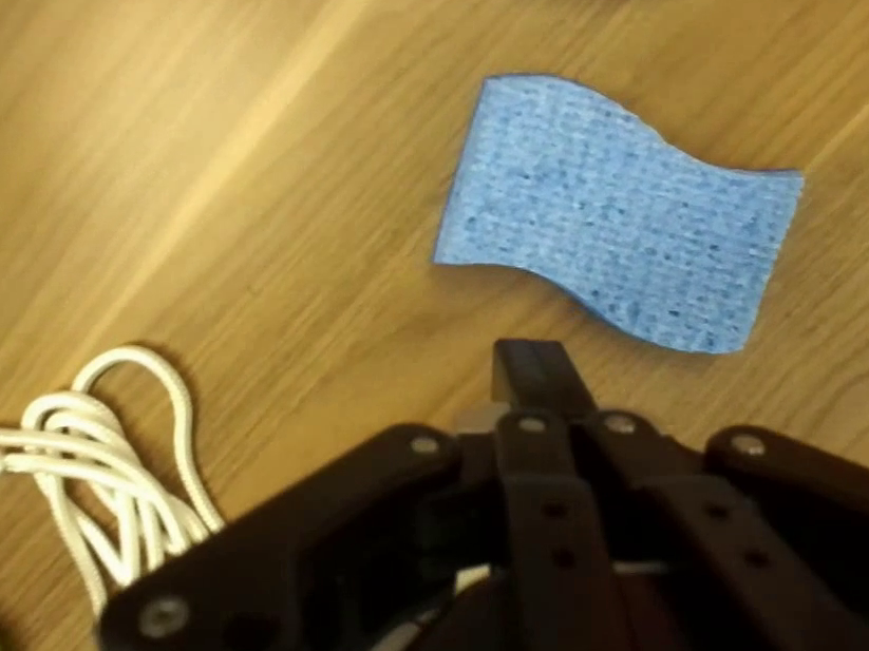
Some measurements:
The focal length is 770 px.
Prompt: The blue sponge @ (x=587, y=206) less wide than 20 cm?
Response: yes

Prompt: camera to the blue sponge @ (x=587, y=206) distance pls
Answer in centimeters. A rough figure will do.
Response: 26 cm

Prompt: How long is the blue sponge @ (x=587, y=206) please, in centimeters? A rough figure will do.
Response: 11 cm

